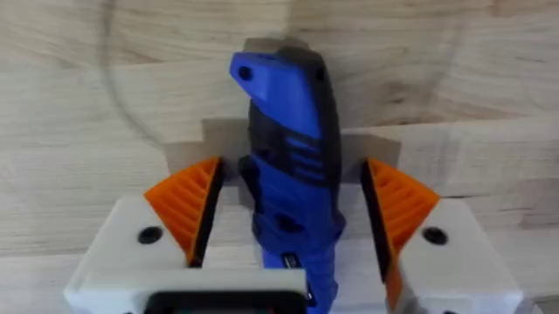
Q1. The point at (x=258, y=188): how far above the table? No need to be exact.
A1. 32 mm

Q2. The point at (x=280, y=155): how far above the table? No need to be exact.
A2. 38 mm

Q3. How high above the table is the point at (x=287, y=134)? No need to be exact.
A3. 39 mm

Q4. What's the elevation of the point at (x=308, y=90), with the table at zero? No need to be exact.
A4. 43 mm

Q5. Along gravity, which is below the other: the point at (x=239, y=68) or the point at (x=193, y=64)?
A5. The point at (x=193, y=64)

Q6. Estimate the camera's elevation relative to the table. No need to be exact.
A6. 175 mm

